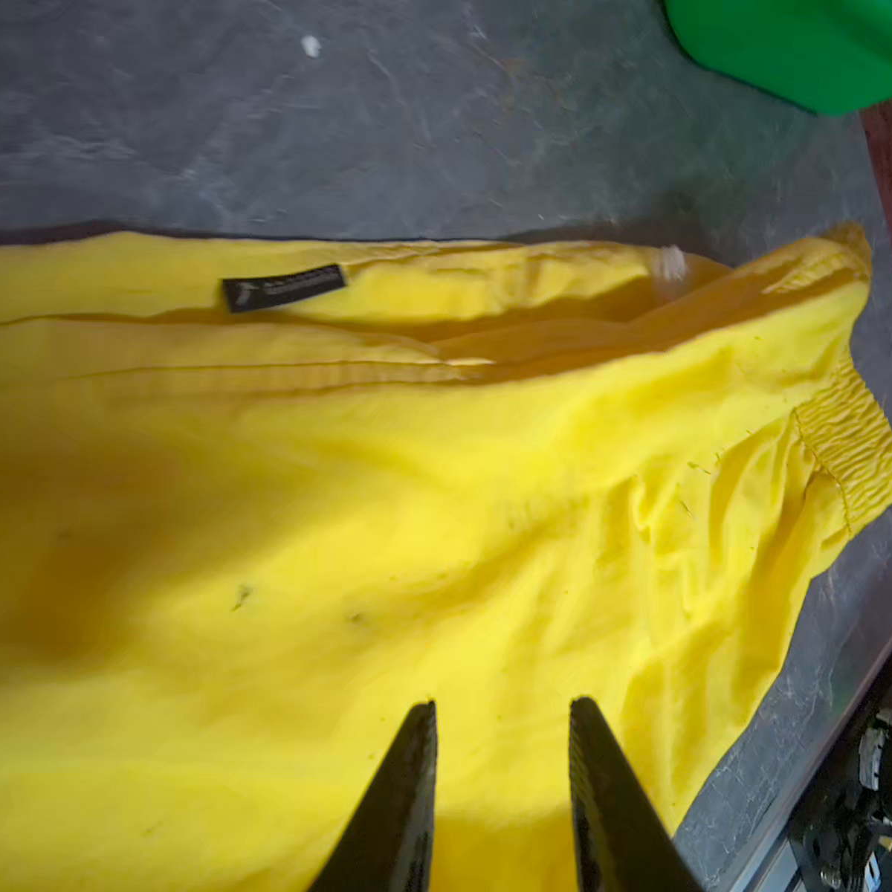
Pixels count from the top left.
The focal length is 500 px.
sideways and vertical correction to aim the gripper at the green perforated basket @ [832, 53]? Answer: 19.3 cm right / 14.5 cm up
Where is the yellow cloth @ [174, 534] left-right relative to the gripper fingers, and how far? Answer: 9.6 cm left
What's the approach-axis offset to the yellow cloth from the fingertips? Answer: around 6.2 cm
How far must I push the gripper forward so the fingertips line up with the green perforated basket? Answer: around 28.6 cm
